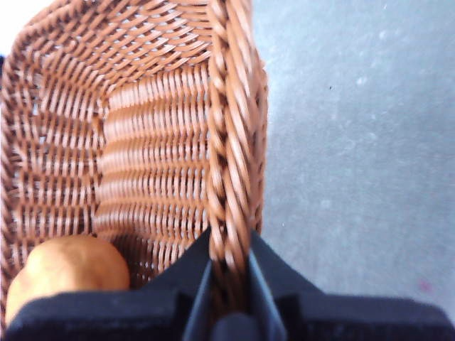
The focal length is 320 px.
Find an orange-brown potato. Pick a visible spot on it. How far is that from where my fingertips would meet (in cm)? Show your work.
Where the fingertips would meet: at (232, 231), depth ≈ 13.4 cm
Orange-brown potato: at (67, 270), depth ≈ 16.5 cm
Ahead = object depth − fingertip depth = 16.5 − 13.4 = 3.1 cm
Right of the fingertips ≈ -8.4 cm
Down from the fingertips ≈ 2.6 cm
Distance = √(ahead² + right² + down²) = √(3.1² + (-8.4)² + 2.6²) = 9.3 cm
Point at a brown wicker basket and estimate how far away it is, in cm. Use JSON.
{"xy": [143, 163], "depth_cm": 20.5}
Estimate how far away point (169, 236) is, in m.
0.176
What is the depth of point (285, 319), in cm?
7.2
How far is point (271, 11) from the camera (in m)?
0.580
